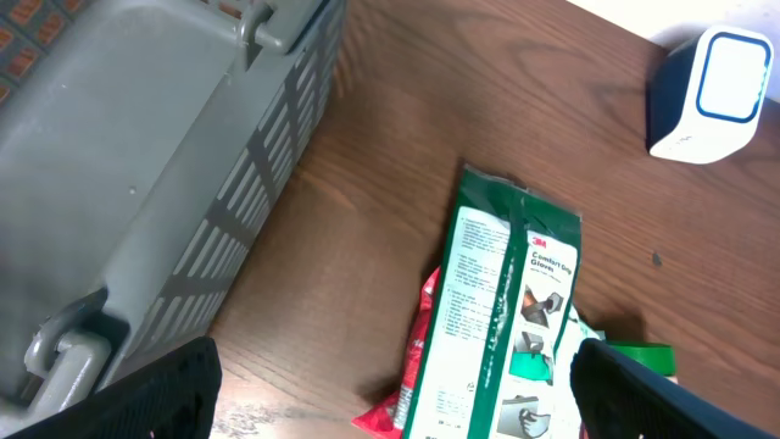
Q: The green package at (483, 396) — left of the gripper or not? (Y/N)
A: N.
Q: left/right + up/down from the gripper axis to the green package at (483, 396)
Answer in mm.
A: 76 mm right, 206 mm down.
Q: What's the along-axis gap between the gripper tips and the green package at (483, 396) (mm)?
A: 161 mm forward.
